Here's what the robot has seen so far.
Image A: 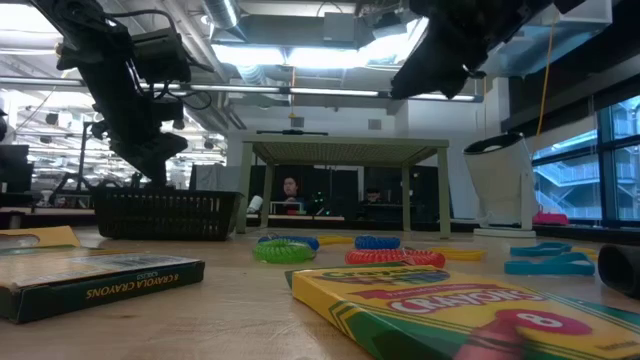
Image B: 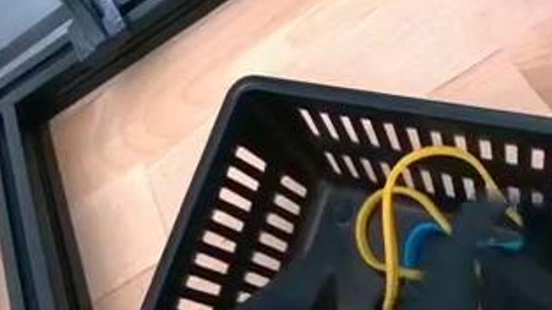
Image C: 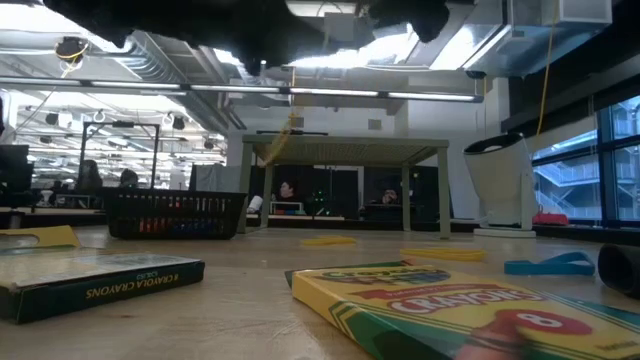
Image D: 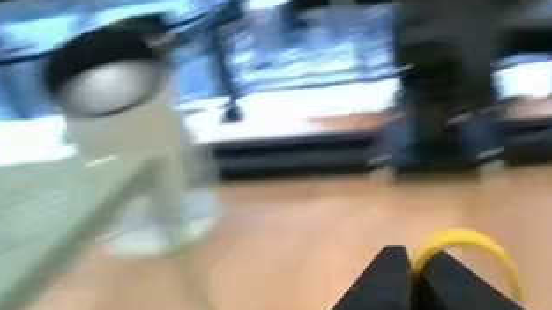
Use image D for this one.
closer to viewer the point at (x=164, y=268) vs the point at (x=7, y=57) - the point at (x=164, y=268)
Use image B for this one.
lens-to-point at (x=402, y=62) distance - 21.8 cm
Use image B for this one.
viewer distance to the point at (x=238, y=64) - 25.4 cm
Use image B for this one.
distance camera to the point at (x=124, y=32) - 26.1 cm
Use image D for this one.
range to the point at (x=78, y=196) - 30.9 cm
